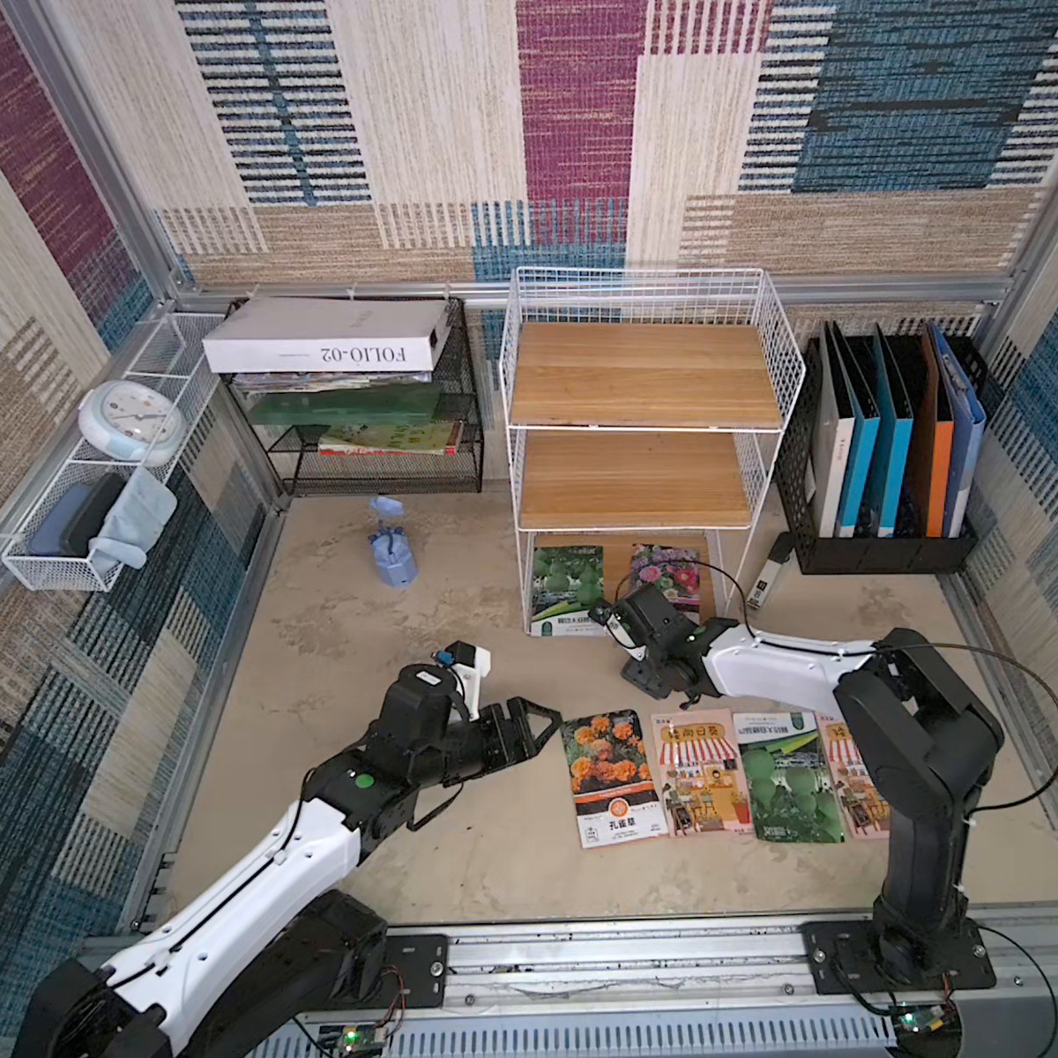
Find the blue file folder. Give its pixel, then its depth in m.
(966, 417), 0.881 m
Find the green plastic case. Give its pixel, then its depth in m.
(412, 406), 1.016 m
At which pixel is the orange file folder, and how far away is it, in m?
(939, 489), 0.988 m
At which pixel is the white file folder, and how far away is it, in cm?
(837, 425), 88.4 cm
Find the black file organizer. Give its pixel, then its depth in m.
(877, 439), 0.903 m
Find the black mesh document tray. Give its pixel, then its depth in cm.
(300, 472), 114.3 cm
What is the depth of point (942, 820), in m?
0.500
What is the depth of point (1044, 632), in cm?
94.9
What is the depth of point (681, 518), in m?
0.847
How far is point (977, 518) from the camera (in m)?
1.096
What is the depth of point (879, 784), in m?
0.536
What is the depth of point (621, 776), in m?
0.892
